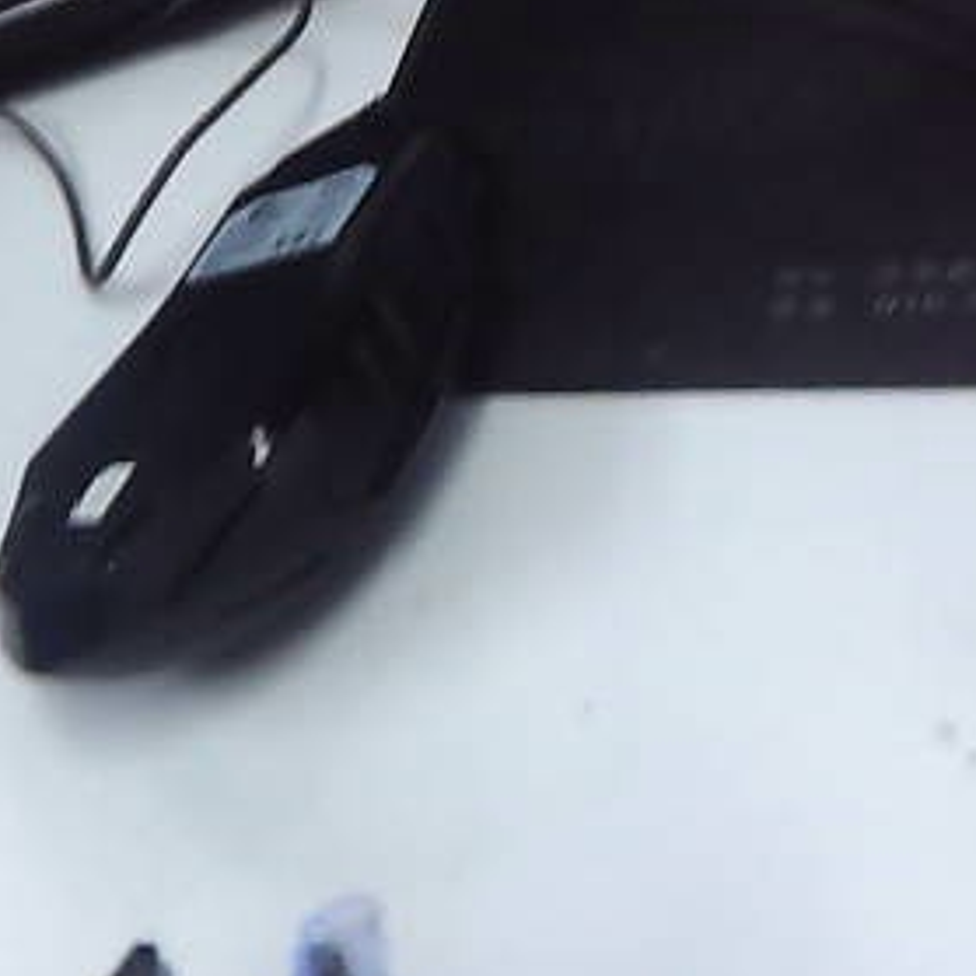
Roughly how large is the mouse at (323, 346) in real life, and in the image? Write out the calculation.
Actual size ≈ 10.6 cm
Edges: (69, 670), (470, 162)
Size in the image = √((470 − 69)² + (670 − 162)²) = 647 px
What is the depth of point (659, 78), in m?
0.343
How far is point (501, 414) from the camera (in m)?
0.287
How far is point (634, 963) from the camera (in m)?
0.209
